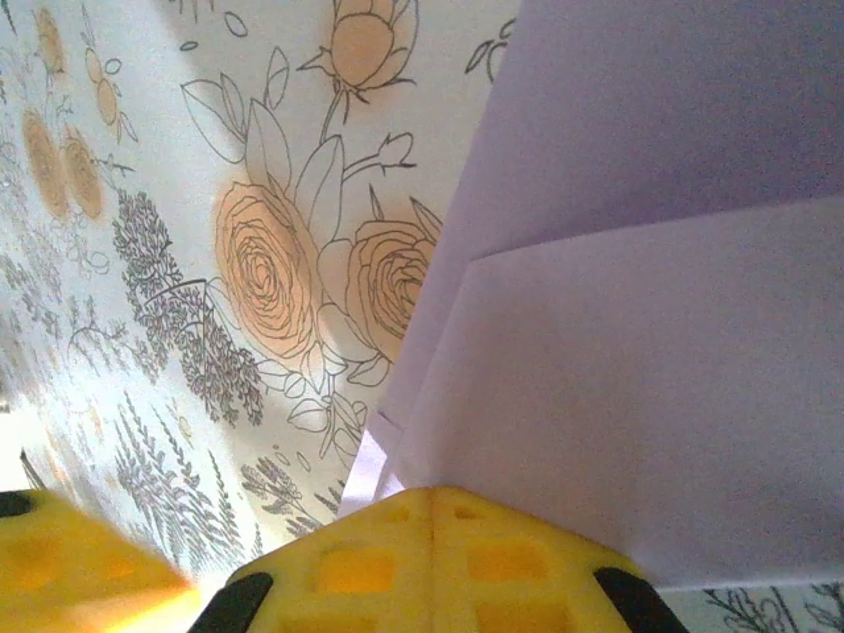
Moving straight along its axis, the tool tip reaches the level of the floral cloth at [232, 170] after 0.042 metres.
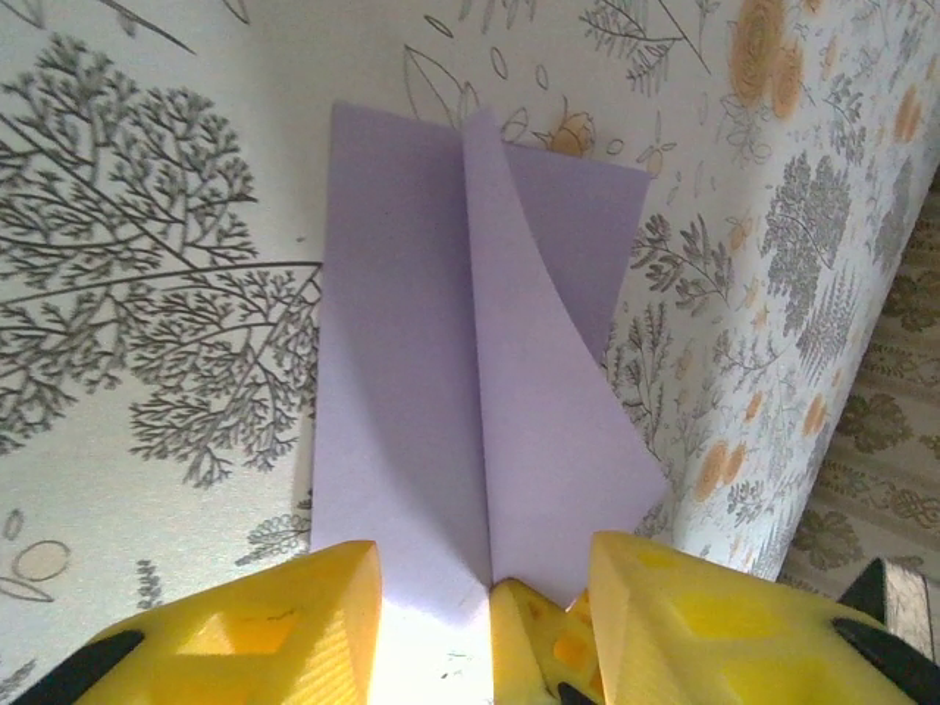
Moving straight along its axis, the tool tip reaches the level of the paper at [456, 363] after 0.063 metres.
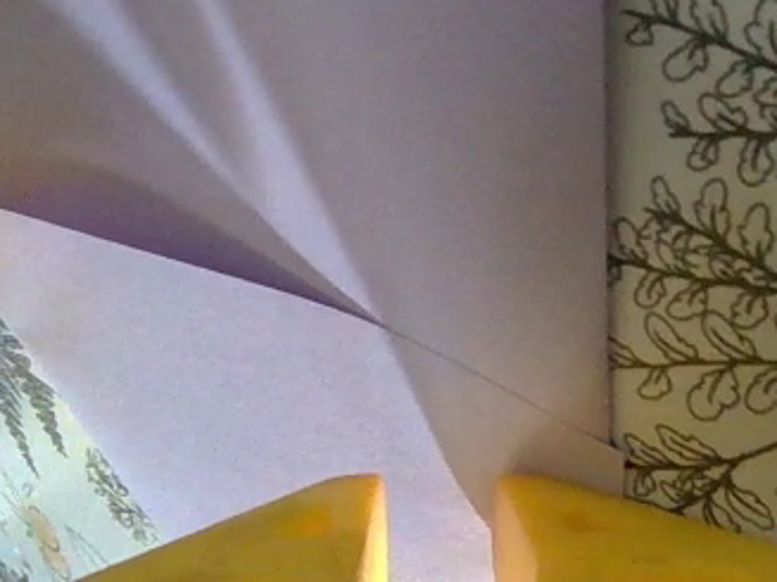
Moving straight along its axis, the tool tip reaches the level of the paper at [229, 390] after 0.023 metres.
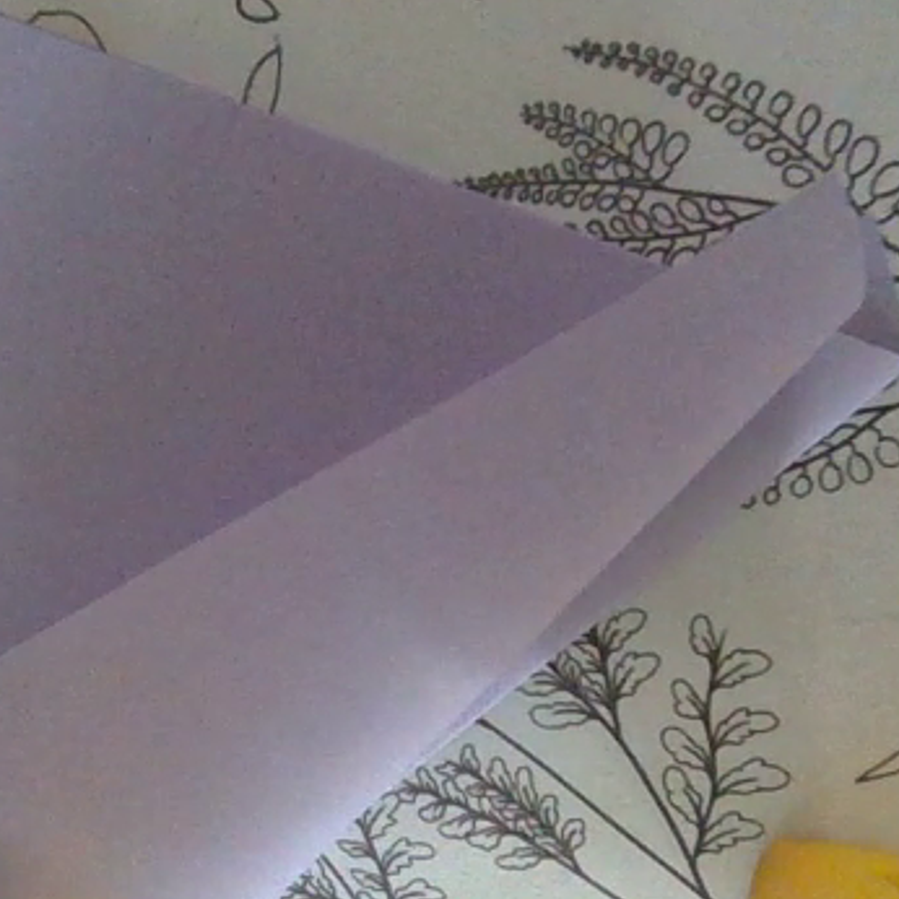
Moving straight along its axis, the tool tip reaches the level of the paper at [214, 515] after 0.015 metres.
